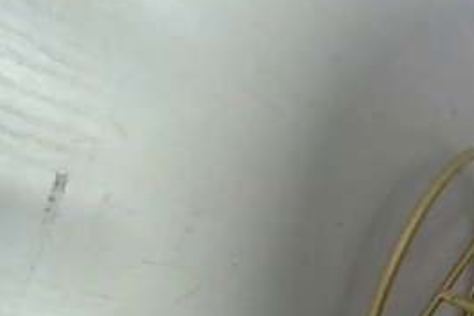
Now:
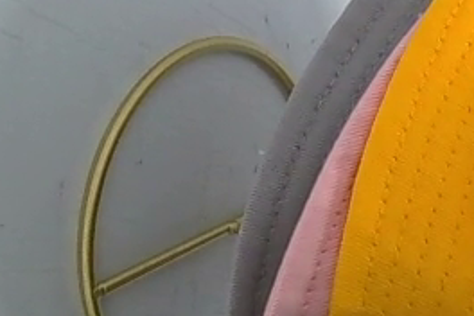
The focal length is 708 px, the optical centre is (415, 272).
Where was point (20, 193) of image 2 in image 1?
[252, 238]
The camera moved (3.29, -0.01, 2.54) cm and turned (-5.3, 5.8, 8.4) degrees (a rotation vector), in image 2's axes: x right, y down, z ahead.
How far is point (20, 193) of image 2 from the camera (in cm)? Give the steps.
Match in image 1: (252, 238)
Lens distortion: small
Corrected for the turn = (252, 238) rotated by (5.3, -5.8, -8.4) degrees = (165, 201)
Shift in x = 165 - 20 = 145 px
Pixels from centre = 165 - 415 = -250 px
Depth = (focal length * move right - pixels from centre * move ahead) / shift = (708 * 3.29 - (-250) * 2.54) / 145 = (2329.32 - (-635)) / 145 = 2964.32 / 145 = 20.4 cm
